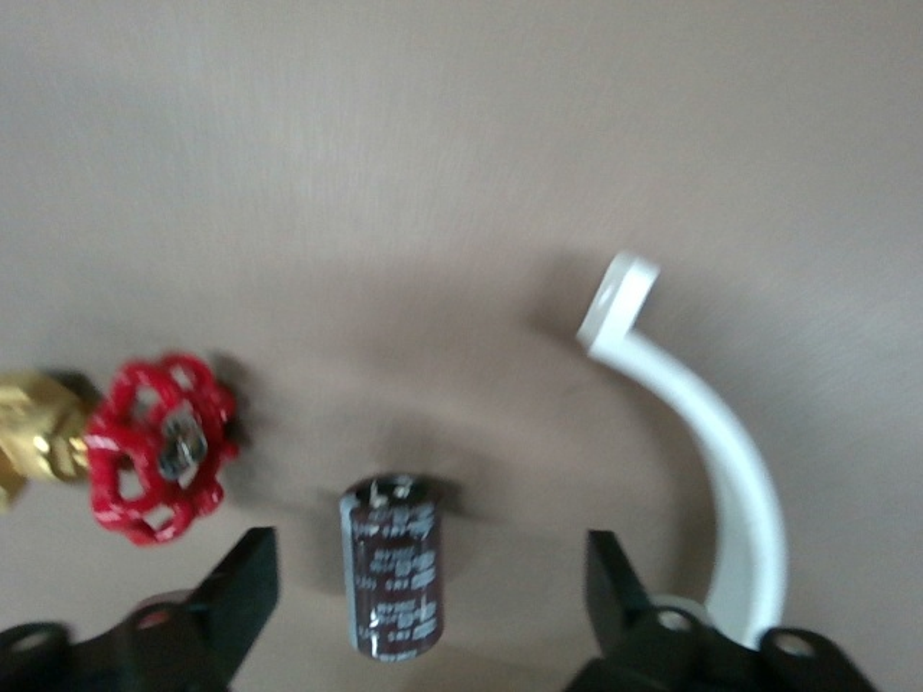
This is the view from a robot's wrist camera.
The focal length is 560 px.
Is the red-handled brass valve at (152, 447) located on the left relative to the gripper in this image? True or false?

true

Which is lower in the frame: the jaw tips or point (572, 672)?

point (572, 672)

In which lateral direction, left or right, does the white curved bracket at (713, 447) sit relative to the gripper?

right

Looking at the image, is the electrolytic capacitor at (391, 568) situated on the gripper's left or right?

left

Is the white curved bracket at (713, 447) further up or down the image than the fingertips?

up

